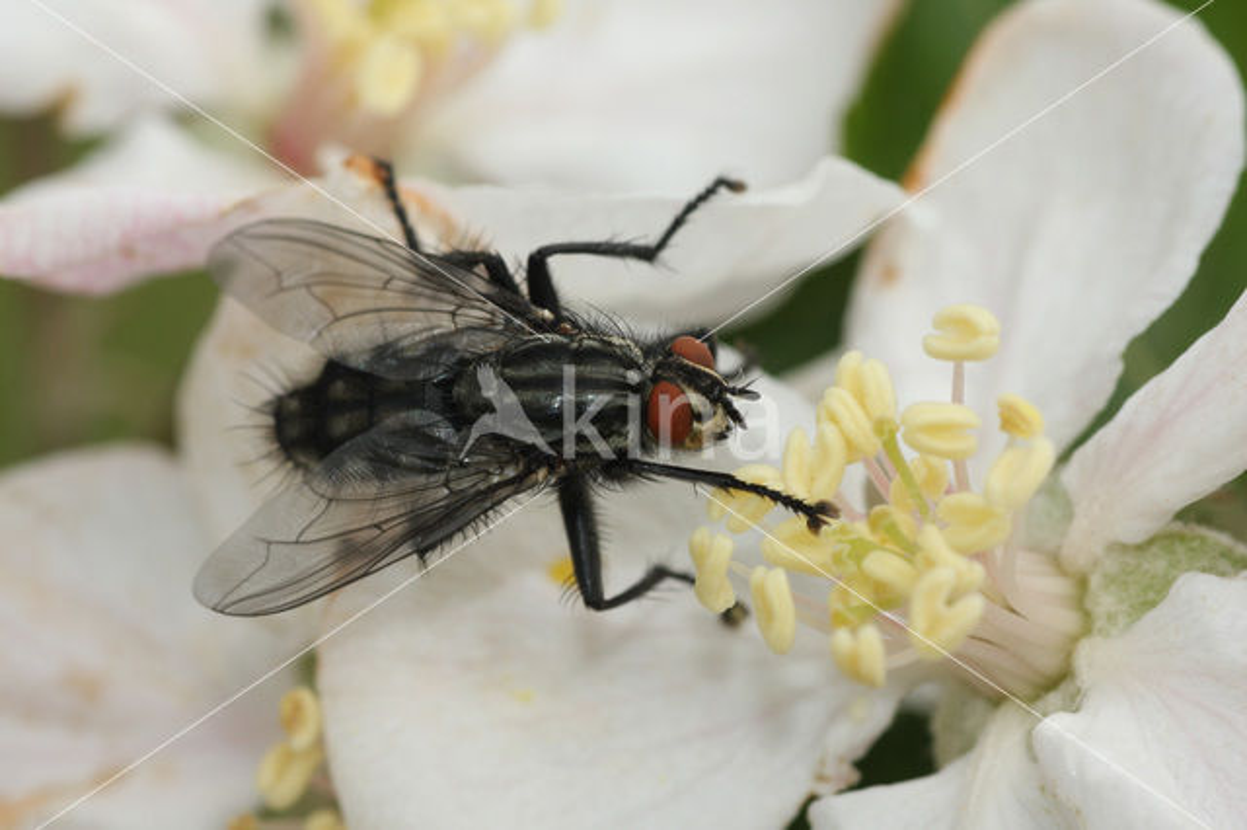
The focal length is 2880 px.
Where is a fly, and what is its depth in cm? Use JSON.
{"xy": [453, 408], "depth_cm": 7.0}
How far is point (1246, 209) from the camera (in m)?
0.07
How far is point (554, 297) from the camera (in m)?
0.07
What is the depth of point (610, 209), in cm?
6.7
